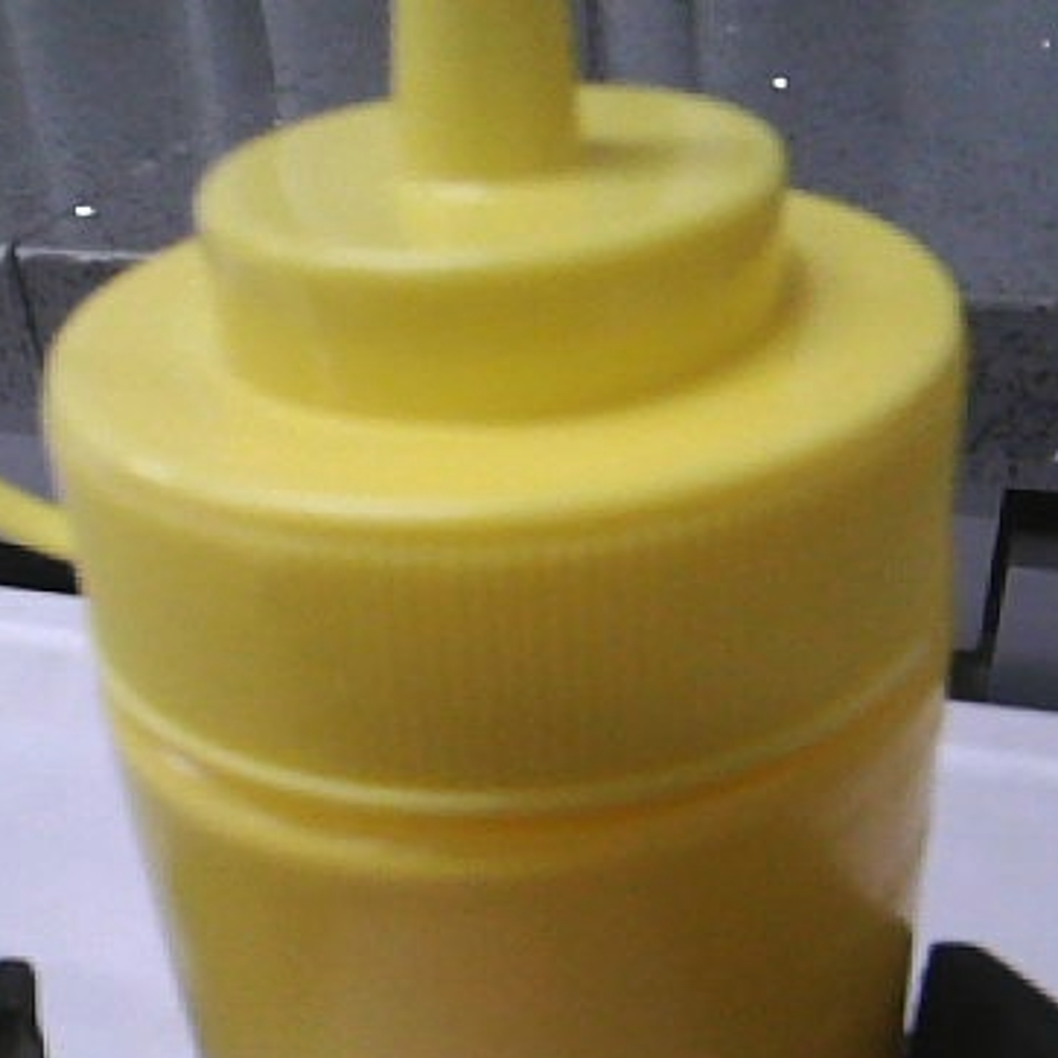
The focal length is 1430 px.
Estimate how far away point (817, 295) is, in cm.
9.5
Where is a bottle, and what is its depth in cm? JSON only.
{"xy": [508, 464], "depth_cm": 7.5}
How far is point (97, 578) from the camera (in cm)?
8.9
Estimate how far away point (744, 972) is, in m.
0.092
